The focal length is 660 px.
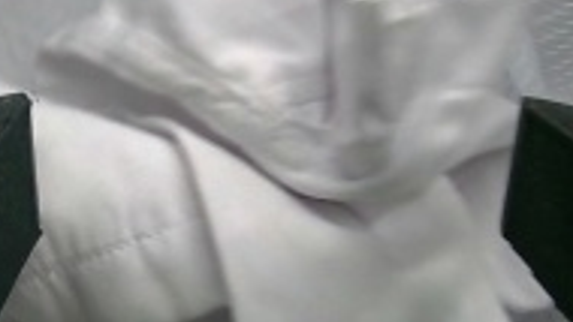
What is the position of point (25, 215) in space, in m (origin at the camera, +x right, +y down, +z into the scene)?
(-0.038, 0.008, 0.093)

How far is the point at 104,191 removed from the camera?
106 millimetres

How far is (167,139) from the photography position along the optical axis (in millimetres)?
116

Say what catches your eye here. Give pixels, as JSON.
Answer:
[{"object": "garment", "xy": [278, 46]}]

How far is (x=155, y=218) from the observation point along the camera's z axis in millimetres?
110

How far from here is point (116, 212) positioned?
0.105 metres

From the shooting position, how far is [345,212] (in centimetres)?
10.8

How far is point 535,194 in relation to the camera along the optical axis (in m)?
0.099

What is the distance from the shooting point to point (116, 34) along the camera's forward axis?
0.382 ft

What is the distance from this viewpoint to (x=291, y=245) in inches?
4.03
